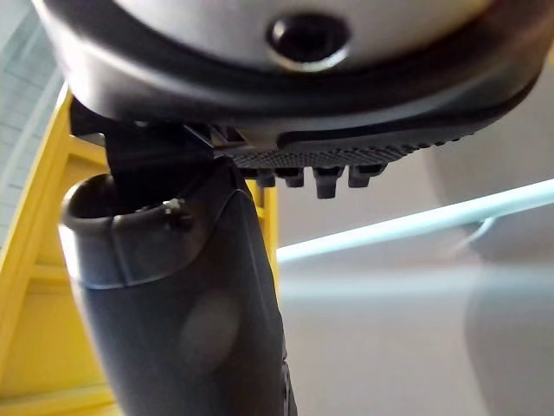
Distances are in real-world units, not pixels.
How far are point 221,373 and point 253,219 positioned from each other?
4.1 cm

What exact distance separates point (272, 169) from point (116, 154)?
0.177 ft

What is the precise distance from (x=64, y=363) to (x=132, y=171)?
6.84 inches

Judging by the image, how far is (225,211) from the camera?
2.65 inches

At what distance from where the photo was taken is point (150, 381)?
68mm

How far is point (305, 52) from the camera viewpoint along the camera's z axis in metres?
0.05

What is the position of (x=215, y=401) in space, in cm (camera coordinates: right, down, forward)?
(-1.8, 4.9, 6.8)

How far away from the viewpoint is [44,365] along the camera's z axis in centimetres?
15.0

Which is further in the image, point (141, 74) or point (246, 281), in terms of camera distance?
point (246, 281)

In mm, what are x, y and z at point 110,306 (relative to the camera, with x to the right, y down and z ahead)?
(-42, 23, 64)

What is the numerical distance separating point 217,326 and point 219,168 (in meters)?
0.04

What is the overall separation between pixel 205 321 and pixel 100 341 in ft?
0.10

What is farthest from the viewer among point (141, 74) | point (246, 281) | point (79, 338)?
point (79, 338)

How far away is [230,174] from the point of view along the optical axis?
0.229 ft

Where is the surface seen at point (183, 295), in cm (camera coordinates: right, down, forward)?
(-2.3, 1.9, 5.9)

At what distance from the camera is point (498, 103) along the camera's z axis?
0.187 feet

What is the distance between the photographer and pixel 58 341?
14.3 cm

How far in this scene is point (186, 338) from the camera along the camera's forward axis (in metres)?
0.06

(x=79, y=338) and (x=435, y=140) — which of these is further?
(x=79, y=338)

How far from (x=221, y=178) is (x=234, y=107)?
1.9 cm

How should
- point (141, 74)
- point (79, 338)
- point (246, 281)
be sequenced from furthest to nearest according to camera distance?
point (79, 338) > point (246, 281) > point (141, 74)

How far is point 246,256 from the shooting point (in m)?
0.07

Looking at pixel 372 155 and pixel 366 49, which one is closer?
pixel 366 49
